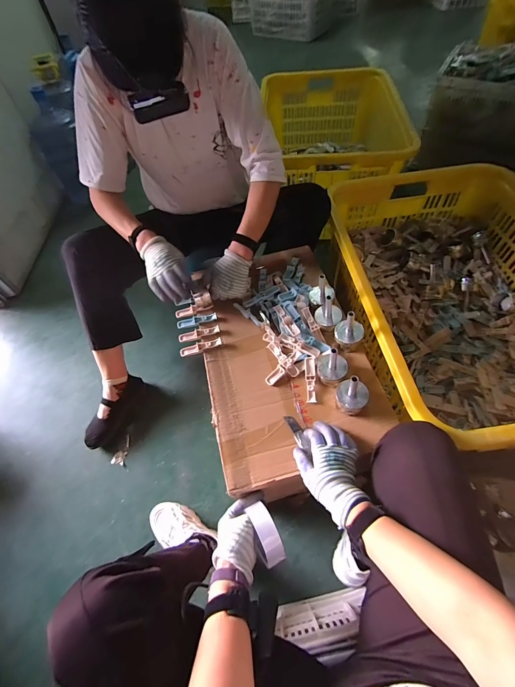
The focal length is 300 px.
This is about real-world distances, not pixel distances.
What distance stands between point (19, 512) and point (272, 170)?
112.4 centimetres

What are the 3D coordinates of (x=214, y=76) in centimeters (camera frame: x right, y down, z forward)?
(-9.7, -59.6, 67.8)

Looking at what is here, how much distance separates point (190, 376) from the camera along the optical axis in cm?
103.1

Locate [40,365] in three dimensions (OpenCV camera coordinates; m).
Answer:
(-0.761, 0.078, 1.064)

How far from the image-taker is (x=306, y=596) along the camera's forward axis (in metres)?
0.723

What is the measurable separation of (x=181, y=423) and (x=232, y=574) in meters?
0.553

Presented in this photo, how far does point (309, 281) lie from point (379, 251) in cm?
32.2

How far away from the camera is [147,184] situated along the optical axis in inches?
36.64

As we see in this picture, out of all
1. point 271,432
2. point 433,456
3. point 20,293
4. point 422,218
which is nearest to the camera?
point 433,456

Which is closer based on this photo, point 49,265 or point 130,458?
point 130,458

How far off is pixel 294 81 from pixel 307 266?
130.4cm

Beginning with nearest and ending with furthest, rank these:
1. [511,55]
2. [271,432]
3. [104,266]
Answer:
[271,432]
[104,266]
[511,55]

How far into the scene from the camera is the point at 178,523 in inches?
29.35

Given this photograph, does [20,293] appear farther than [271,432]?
Yes

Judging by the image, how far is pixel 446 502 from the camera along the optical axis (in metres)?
0.427

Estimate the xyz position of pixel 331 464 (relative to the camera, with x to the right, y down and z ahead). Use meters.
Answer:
(0.126, 0.205, 0.516)

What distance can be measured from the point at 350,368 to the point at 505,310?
629mm

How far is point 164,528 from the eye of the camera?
2.497 feet

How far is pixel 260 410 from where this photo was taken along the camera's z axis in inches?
24.88

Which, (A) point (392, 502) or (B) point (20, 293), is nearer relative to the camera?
(A) point (392, 502)

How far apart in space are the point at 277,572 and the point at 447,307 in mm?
873

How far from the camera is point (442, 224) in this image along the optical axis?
41.57 inches

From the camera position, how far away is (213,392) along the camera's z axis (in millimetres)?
652
